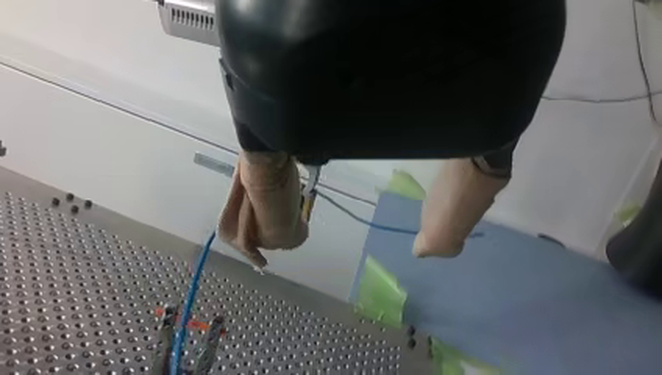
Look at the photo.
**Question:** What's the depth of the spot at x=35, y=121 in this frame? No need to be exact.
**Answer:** 115 cm

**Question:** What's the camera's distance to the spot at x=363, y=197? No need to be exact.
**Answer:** 108 cm

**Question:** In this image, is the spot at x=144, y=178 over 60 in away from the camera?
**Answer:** No

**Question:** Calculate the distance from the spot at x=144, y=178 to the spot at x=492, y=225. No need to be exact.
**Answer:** 83 cm

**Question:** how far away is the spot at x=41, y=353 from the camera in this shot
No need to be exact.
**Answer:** 41 cm

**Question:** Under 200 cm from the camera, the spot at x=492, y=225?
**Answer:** Yes

